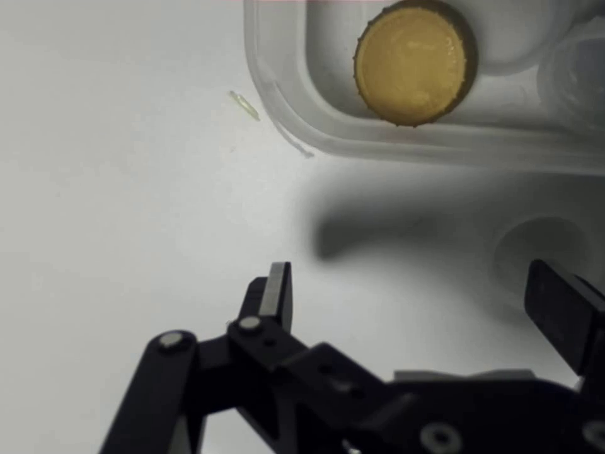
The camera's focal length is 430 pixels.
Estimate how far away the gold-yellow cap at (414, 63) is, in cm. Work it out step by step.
True size ≈ 3.9 cm
Edge pixels: (353, 63), (478, 63)
Size in the image = 478 - 353 = 125 px
Depth = focal length × true size / size in the image = 430 × 3.9 / 125 = 13.4 cm
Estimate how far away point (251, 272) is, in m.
0.189
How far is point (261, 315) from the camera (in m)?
0.117
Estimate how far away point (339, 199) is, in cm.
17.3
